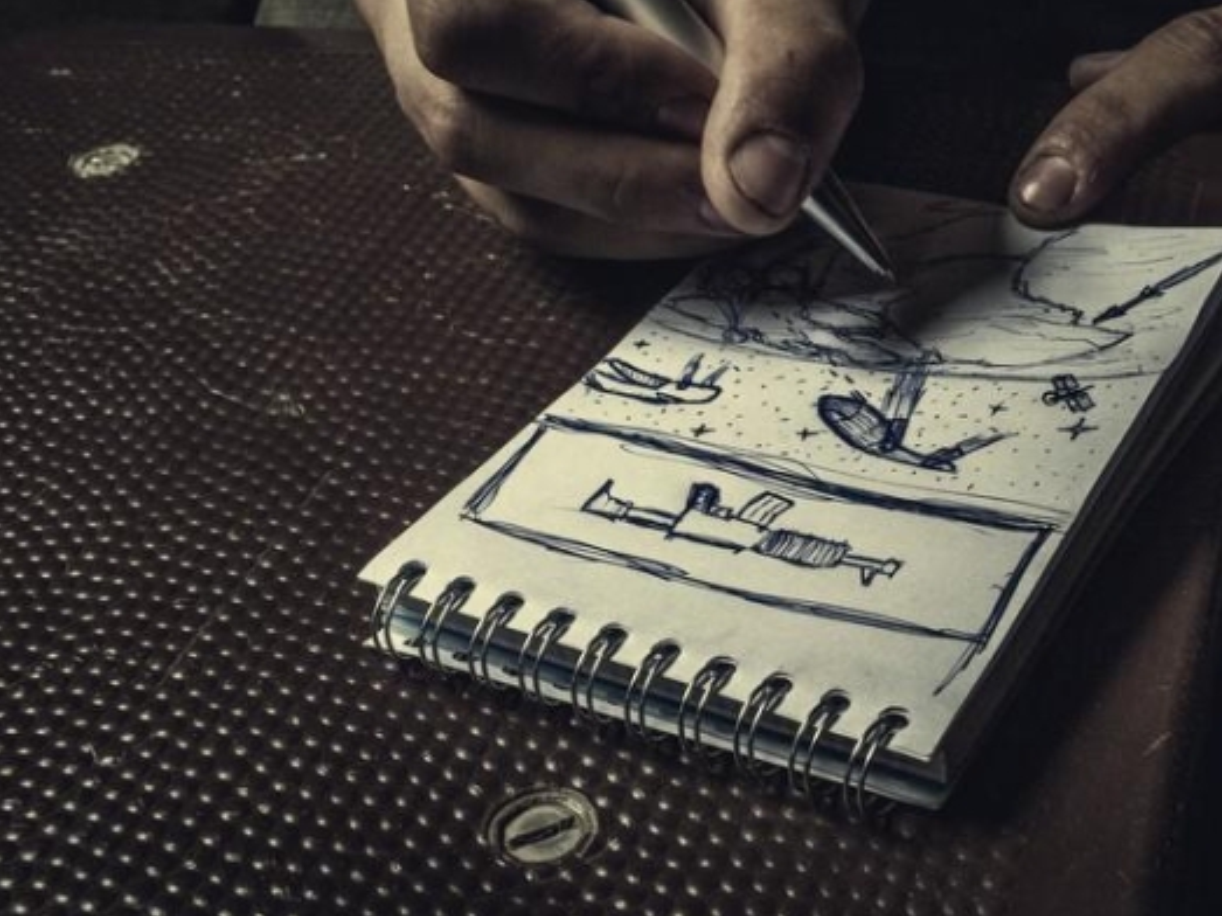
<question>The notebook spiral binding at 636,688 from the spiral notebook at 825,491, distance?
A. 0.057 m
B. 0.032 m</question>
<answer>A</answer>
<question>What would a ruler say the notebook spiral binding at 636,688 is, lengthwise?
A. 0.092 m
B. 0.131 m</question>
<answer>A</answer>
